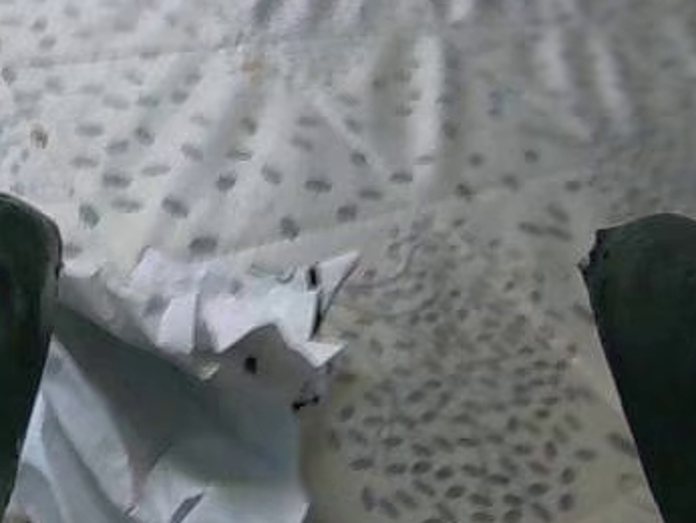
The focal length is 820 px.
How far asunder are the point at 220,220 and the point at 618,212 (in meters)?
0.143

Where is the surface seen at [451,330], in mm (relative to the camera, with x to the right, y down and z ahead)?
(27, 18, 226)

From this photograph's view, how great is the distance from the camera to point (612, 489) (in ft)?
0.659

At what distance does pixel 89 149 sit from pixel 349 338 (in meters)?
0.098

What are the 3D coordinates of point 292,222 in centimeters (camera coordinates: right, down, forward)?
(-1.7, -1.1, 24.1)

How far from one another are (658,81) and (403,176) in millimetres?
181

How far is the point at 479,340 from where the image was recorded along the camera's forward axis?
225 millimetres

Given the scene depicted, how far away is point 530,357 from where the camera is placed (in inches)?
8.89

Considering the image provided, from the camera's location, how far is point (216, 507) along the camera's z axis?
0.139 metres

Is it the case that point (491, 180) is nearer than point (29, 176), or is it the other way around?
point (29, 176)

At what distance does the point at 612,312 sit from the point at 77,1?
0.870 feet

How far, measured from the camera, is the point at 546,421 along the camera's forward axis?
21.1 centimetres

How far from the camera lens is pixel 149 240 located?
22.0 cm

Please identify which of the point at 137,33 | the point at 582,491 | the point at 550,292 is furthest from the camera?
the point at 137,33

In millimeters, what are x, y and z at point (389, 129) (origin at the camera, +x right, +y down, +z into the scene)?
(14, -47, 293)

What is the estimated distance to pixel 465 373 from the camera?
0.707ft

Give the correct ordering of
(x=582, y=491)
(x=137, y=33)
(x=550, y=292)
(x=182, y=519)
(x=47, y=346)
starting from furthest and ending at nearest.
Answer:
(x=137, y=33), (x=550, y=292), (x=582, y=491), (x=182, y=519), (x=47, y=346)

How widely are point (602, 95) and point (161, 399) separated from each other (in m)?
0.280

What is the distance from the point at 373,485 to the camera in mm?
183

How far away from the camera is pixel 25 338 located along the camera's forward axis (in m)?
0.084

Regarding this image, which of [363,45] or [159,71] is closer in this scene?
[159,71]

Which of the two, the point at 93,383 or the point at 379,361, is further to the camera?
the point at 379,361

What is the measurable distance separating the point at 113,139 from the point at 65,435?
127 millimetres
